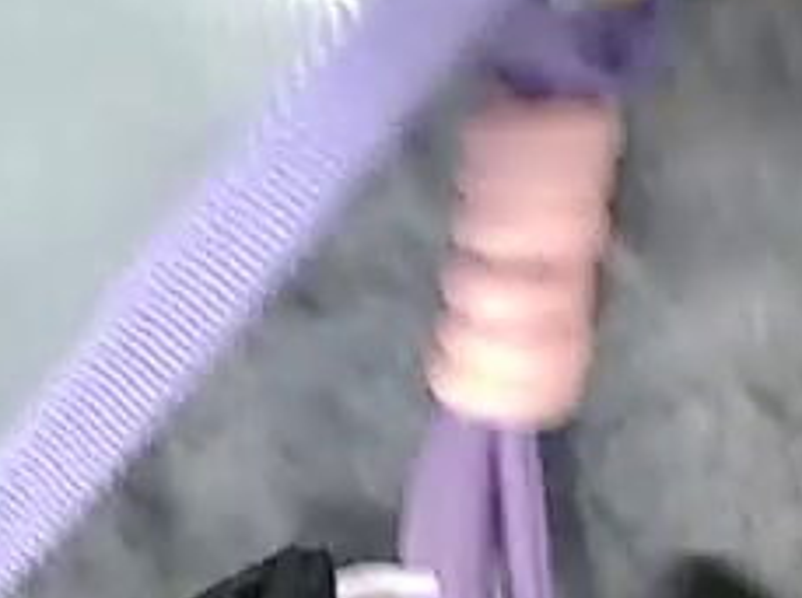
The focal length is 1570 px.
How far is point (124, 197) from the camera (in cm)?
17.9
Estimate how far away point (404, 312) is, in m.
0.178
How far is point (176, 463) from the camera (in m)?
0.185
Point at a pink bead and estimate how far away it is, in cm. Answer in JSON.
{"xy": [530, 260], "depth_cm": 16.7}
